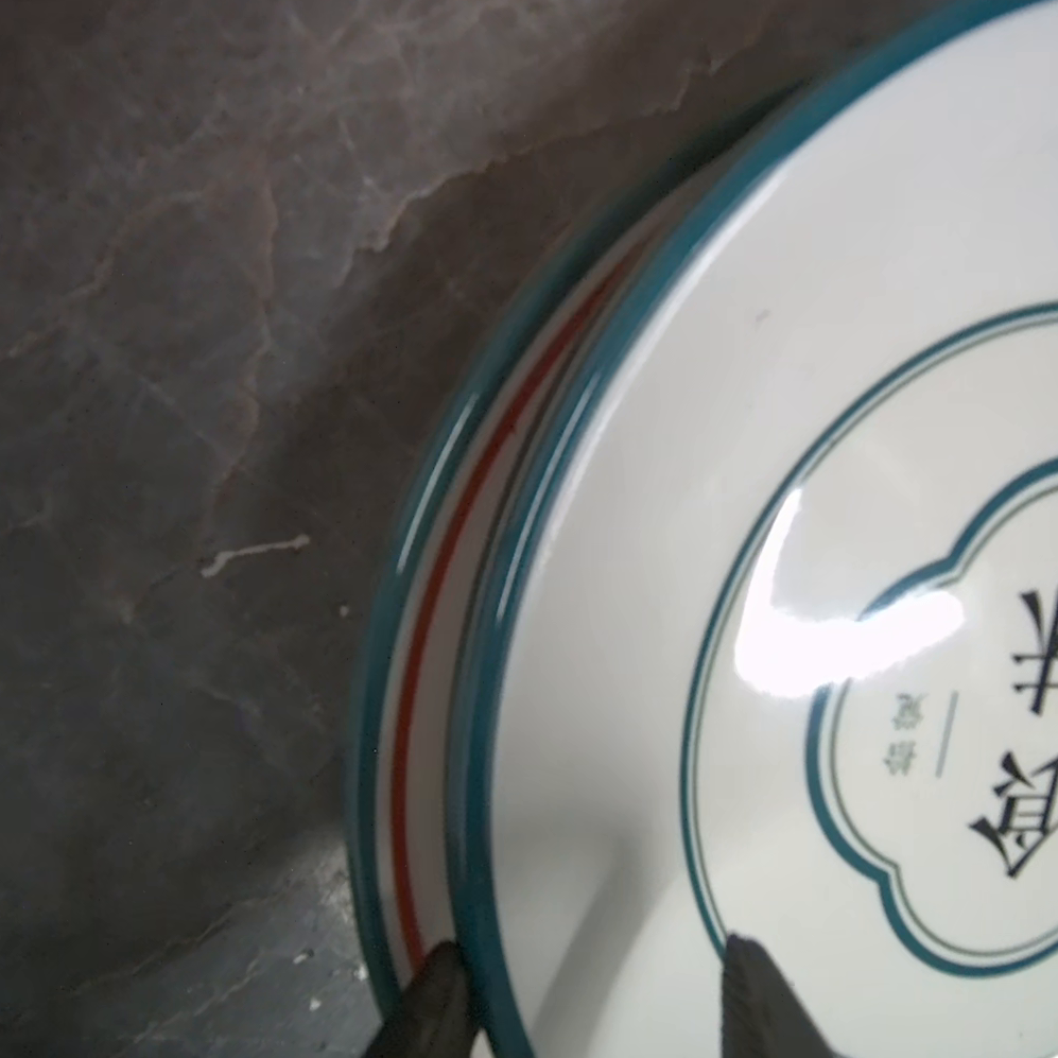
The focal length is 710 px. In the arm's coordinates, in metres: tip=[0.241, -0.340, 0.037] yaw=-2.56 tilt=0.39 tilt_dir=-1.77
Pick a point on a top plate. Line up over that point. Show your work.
Top plate: at (1023, 358)
Where the gripper would land: (590, 968)
Error right in the picture ≈ 0.067 m
Error up in the picture ≈ 0.076 m
Picture right, in the arm's axes = (cos(yaw), sin(yaw)) = (cos(-2.56), sin(-2.56)) = (-0.836, -0.549)
Picture up, in the arm's axes = (-sin(yaw), cos(yaw)) = (0.549, -0.836)
Move = error right × picture right + error up × picture up = 0.067 × (-0.836, -0.549) + 0.076 × (0.549, -0.836) = (-0.014, -0.100) m
New position = tip + move = (0.241, -0.340) + (-0.014, -0.100) = (0.227, -0.440) m
Distance to move = √((-0.014)² + (-0.100)²) = 0.101 m
Already lined up (within 0.02 m)? 0.101 ≥ 0.02, so no
